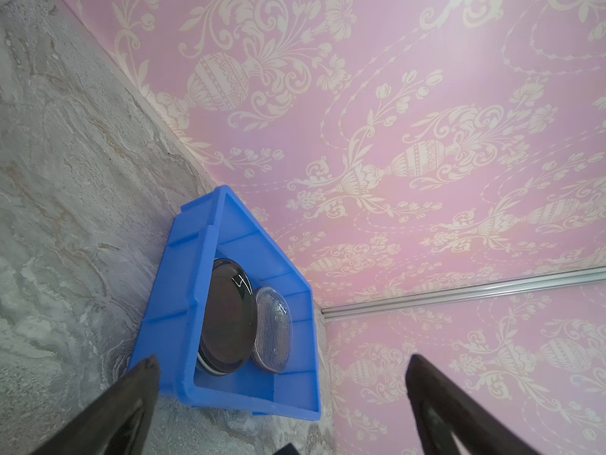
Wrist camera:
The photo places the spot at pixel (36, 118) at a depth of 228 mm.
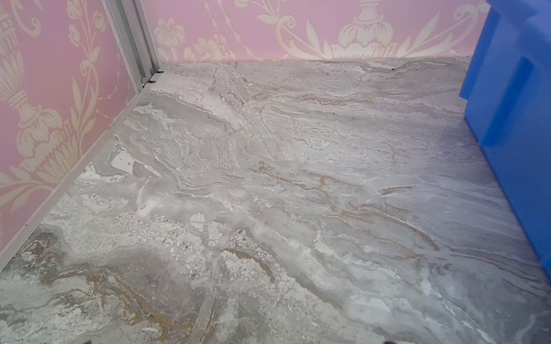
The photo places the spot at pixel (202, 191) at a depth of 234 mm.
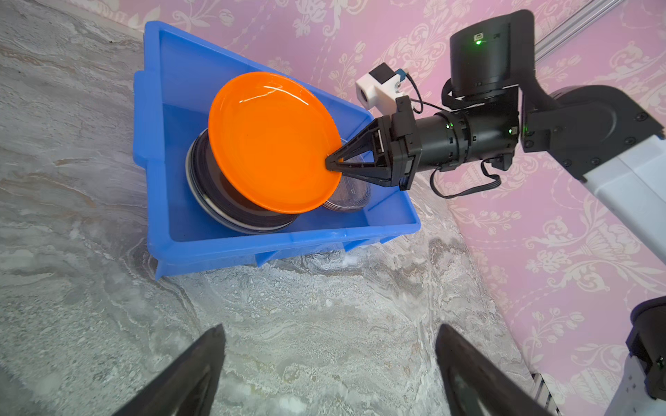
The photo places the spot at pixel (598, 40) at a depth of 566 mm.
